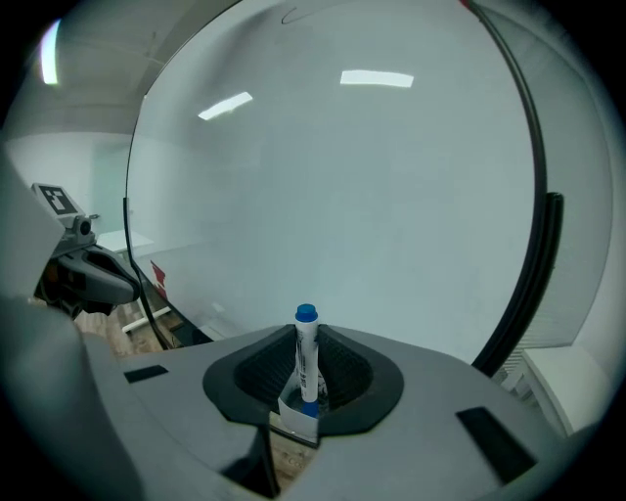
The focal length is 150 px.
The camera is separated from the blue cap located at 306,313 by 10 centimeters.
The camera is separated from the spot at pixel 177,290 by 25 centimeters.
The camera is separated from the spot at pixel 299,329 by 10 centimeters.
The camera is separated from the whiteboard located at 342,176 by 10 centimeters.
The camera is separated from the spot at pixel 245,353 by 6 centimeters.
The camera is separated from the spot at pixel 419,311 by 10 centimeters.
